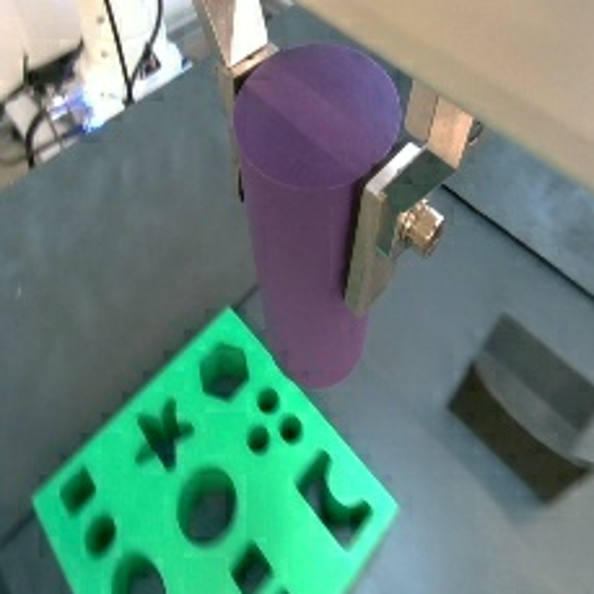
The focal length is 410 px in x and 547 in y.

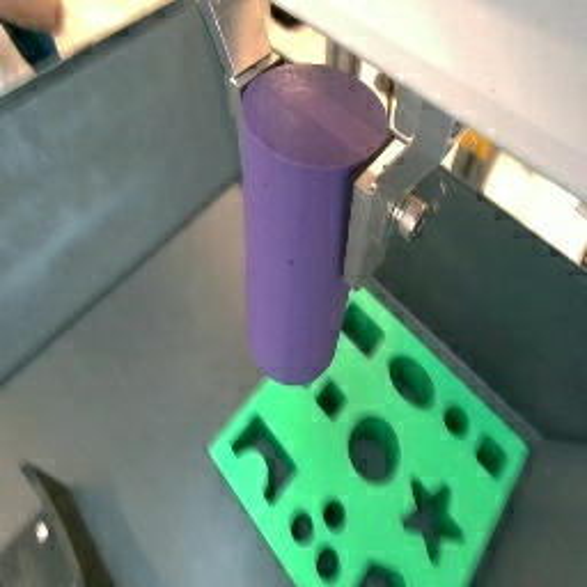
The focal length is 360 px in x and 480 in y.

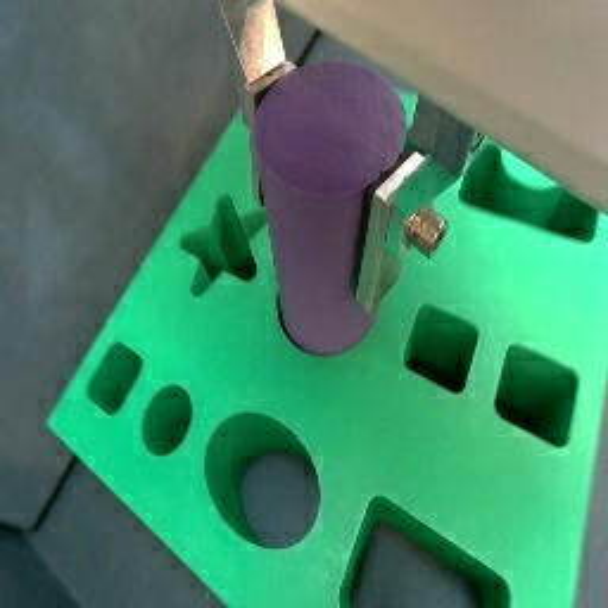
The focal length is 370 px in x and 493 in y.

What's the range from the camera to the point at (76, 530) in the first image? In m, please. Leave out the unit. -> 0.338
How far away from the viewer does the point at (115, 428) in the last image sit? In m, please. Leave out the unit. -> 0.187
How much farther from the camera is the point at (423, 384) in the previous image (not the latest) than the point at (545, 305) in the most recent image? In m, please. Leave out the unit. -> 0.250
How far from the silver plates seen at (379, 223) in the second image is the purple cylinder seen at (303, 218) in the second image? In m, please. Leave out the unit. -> 0.024
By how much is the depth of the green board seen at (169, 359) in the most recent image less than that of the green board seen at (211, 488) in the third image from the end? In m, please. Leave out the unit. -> 0.196
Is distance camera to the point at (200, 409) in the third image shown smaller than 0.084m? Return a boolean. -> false
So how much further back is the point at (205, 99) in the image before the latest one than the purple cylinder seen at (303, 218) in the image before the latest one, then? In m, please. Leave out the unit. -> 0.424
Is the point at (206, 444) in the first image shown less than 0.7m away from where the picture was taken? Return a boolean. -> true
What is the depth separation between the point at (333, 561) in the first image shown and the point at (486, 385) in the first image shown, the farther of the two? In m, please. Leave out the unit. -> 0.072
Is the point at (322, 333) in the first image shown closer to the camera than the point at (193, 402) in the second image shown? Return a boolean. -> true
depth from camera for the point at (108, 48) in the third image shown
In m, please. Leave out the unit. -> 0.268
